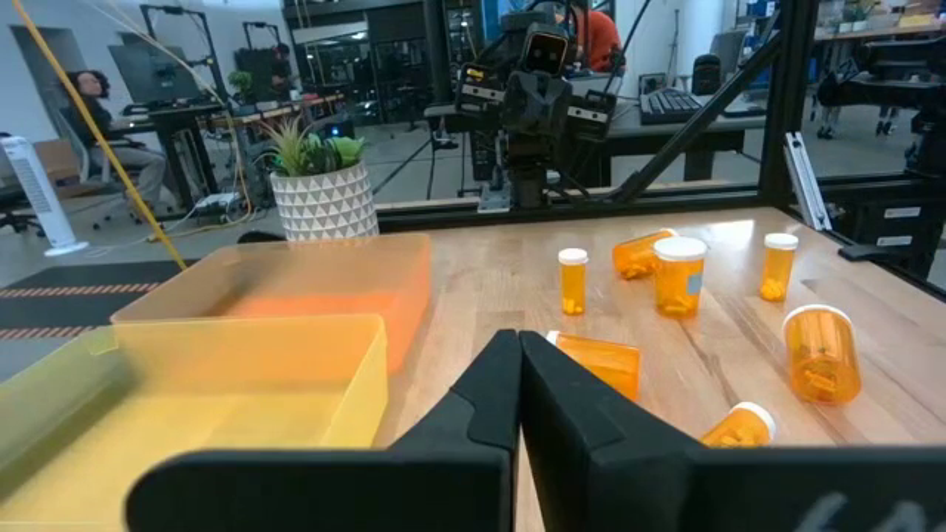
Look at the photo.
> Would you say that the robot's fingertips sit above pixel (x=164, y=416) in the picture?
Yes.
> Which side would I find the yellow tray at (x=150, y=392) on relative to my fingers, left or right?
I'm going with left.
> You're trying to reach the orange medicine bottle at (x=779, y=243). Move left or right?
I'm going with right.
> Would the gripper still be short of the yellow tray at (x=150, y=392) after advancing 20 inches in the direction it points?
no
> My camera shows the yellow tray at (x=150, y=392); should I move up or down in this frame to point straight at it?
Direction: down.
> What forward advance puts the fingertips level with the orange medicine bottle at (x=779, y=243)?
Around 12.5 inches forward.
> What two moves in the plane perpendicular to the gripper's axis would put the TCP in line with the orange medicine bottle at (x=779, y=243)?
The gripper should go 10.4 inches right and 2.7 inches down.
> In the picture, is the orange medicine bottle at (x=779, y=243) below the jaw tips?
No.
